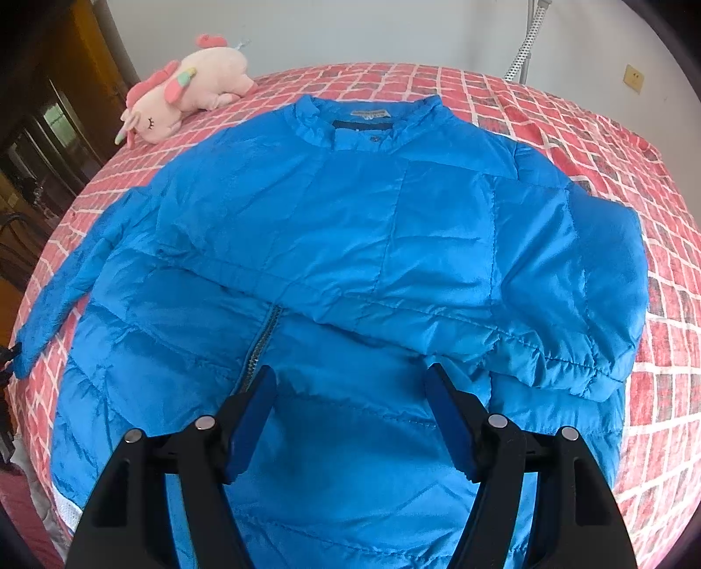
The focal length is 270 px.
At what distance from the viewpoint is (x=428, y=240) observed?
5.97 inches

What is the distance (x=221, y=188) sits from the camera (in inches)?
7.38

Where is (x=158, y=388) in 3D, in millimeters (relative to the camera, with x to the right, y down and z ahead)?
(-117, 55, 127)

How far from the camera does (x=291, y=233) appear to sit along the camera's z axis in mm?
160

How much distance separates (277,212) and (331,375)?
114 mm

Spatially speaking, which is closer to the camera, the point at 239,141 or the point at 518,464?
the point at 518,464

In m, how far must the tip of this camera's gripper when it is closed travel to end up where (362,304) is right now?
0.03

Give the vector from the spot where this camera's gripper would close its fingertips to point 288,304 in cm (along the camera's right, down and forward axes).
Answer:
(-3.4, -3.3, 1.2)

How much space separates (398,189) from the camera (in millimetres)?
171

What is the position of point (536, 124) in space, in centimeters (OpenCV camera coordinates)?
(24.4, -22.7, 23.3)

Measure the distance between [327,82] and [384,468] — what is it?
537 mm

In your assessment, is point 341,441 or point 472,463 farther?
point 341,441

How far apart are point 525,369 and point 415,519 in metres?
0.08

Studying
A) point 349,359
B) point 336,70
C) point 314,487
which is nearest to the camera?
point 314,487

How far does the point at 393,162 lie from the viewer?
19.0cm

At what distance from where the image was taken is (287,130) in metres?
0.24

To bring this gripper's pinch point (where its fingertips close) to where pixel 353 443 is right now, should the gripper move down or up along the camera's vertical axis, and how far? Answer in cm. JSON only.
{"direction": "down", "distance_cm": 2.6}

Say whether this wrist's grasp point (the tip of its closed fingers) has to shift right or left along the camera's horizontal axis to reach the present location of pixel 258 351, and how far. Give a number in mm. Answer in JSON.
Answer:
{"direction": "left", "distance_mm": 51}

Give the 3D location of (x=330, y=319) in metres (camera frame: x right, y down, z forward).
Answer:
(-0.010, 0.011, 0.134)

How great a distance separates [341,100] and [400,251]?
0.31 m

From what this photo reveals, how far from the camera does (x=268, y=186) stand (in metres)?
0.18

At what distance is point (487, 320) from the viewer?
0.394ft

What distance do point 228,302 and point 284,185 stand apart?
0.10 m

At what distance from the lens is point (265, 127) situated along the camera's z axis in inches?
9.57

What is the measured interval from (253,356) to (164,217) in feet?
0.53

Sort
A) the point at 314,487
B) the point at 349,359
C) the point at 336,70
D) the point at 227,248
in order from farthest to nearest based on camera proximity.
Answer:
the point at 336,70, the point at 227,248, the point at 349,359, the point at 314,487

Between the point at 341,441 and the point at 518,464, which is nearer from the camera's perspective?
the point at 518,464
